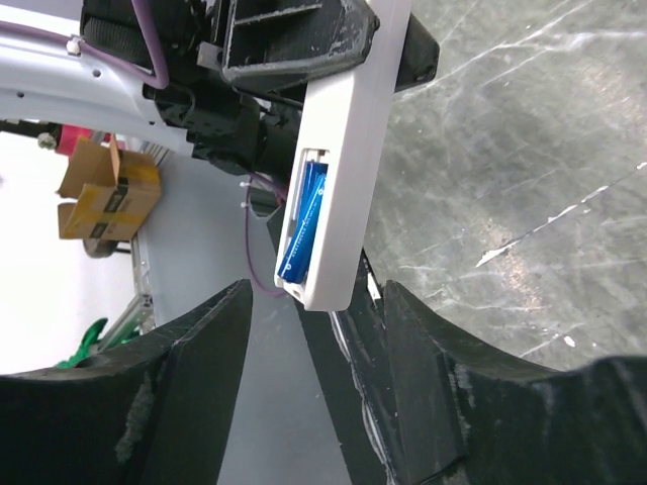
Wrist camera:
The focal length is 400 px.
How far is the surface at (604, 102) from where the picture was taken? Answer: 0.295 meters
Does the surface at (545, 270) lie farther from the camera than the surface at (61, 286)? Answer: No
How far back from the lens is the surface at (266, 180)? Answer: 0.510 meters
At what distance from the camera does the surface at (391, 153) appear? Answer: 0.428 meters
Nearer to camera: the surface at (623, 210), or the surface at (450, 109)? Answer: The surface at (623, 210)
